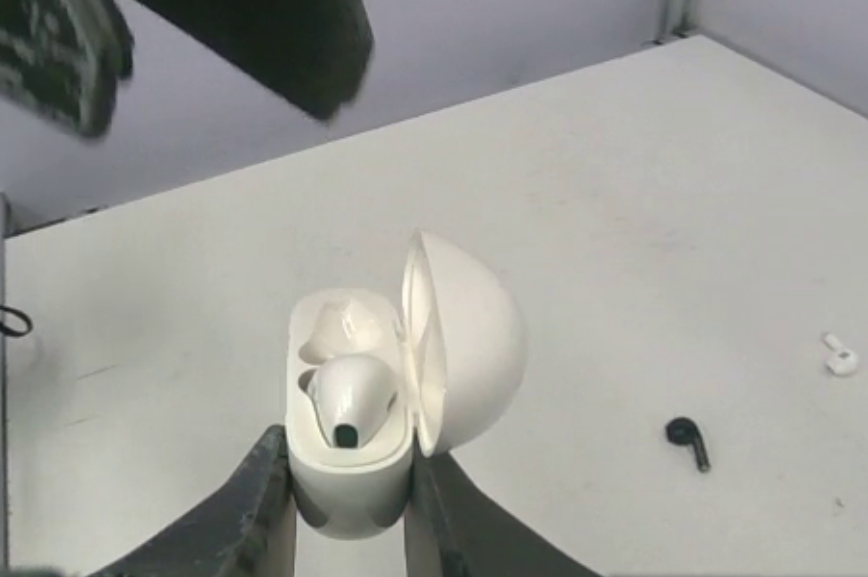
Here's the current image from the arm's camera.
What is the true 3D distance from the black earbud located at (680, 431) to the white earbud located at (351, 389)? -> approximately 33.9 cm
The white charging case less wide than 7 cm? Return a boolean. -> true
Looking at the white earbud located at (351, 389), how wide is it? -> approximately 1.3 cm
Determine whether the white earbud located at (351, 389) or the black earbud located at (680, 431) is closer to the camera. -> the white earbud
